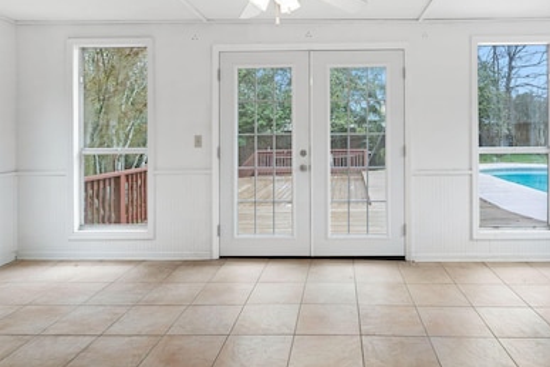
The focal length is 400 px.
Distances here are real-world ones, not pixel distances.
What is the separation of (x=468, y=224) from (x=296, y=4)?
2862mm

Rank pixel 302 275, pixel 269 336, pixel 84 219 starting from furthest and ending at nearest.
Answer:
1. pixel 84 219
2. pixel 302 275
3. pixel 269 336

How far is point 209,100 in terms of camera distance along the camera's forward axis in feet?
13.6

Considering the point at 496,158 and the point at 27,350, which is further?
the point at 496,158

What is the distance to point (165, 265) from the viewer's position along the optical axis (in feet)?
13.8

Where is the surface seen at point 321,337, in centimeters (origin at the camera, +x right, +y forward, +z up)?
(31, 257, -96)

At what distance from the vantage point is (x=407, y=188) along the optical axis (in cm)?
391

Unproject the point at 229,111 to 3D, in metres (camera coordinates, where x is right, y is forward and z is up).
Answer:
(-0.44, 4.16, 0.75)

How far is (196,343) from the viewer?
2.62m

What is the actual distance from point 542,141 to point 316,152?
2.32m

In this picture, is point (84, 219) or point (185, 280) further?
point (84, 219)

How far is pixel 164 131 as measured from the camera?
4.25m

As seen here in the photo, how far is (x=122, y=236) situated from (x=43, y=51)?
2056mm

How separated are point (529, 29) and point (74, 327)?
4595 mm

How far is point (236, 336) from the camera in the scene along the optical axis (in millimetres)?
2672

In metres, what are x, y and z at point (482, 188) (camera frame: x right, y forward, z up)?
(2.22, 4.01, -0.05)

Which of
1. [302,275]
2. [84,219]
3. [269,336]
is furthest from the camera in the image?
[84,219]

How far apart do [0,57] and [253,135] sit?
2.56 meters

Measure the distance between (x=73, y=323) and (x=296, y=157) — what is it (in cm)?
225

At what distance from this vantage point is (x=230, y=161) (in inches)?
166

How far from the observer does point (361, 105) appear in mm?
3945

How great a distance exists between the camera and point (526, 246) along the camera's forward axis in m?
3.76

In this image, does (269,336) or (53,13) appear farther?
(53,13)
